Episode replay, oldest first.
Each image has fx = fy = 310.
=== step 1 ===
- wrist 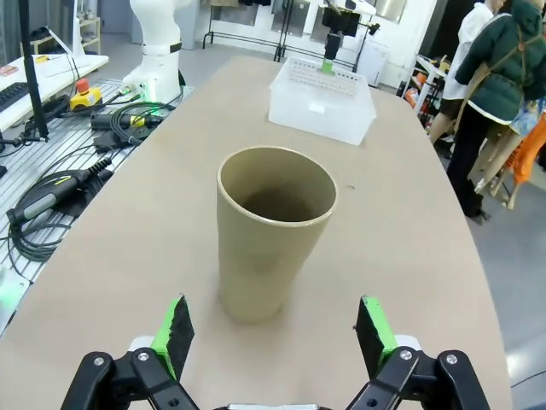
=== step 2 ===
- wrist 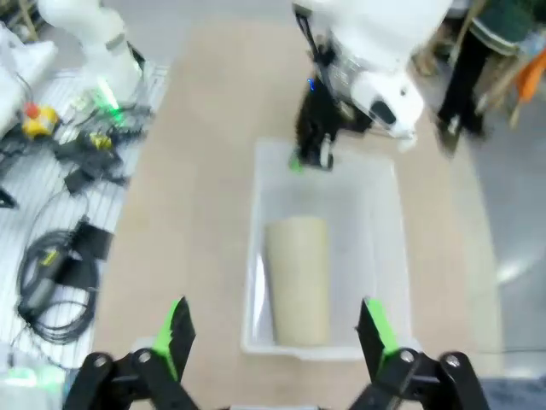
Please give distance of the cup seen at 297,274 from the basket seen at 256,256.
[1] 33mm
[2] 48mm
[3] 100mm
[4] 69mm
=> 3
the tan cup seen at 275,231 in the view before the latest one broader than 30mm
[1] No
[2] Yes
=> 2
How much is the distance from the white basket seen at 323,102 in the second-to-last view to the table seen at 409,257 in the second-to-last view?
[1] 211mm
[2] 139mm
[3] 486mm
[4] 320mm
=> 4
